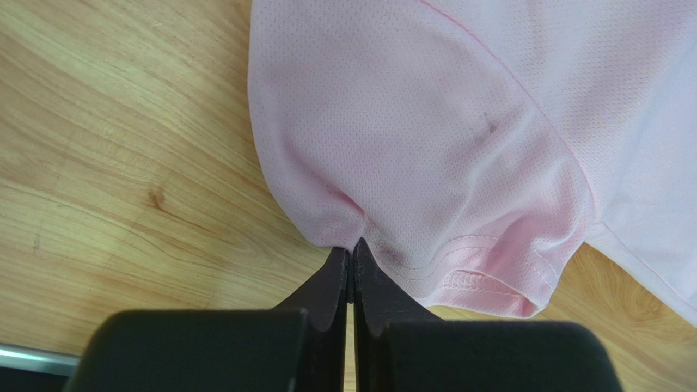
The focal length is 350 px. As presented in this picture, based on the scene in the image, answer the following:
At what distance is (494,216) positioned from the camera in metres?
0.158

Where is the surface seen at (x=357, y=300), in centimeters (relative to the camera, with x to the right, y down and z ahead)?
(0.1, 2.3, 8.2)

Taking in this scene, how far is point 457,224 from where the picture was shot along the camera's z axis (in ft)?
0.508

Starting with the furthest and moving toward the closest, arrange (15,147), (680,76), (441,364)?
1. (680,76)
2. (15,147)
3. (441,364)

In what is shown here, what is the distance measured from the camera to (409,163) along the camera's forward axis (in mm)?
136

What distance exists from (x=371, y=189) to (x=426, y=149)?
26 mm

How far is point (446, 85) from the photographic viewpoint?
123 millimetres

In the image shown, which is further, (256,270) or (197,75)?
(256,270)

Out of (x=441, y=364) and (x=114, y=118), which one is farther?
(x=114, y=118)

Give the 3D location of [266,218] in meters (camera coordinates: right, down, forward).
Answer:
(-0.033, 0.007, 0.136)

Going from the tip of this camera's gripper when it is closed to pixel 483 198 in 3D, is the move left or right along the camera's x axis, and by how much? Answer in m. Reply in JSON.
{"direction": "right", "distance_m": 0.057}

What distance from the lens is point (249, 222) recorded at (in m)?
0.136

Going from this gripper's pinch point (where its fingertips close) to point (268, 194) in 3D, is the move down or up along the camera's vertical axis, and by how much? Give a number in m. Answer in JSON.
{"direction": "up", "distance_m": 0.021}

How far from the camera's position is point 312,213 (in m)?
0.134

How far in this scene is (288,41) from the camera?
0.343ft

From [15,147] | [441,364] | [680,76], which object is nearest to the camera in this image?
[441,364]

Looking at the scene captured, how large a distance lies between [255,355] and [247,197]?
104mm

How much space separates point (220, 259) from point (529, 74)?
0.138 m

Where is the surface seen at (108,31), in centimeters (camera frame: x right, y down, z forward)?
(-6.6, -4.5, 9.3)

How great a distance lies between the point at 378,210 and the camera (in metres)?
0.140

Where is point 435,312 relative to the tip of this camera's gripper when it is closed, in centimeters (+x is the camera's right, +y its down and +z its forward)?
(4.5, 4.2, 4.0)

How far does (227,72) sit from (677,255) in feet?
0.899

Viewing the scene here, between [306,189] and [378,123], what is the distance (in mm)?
35

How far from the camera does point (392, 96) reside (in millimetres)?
122

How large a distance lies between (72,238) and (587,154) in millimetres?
203

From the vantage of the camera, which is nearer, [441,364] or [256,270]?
[441,364]

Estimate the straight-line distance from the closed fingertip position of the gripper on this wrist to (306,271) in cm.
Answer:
2.4
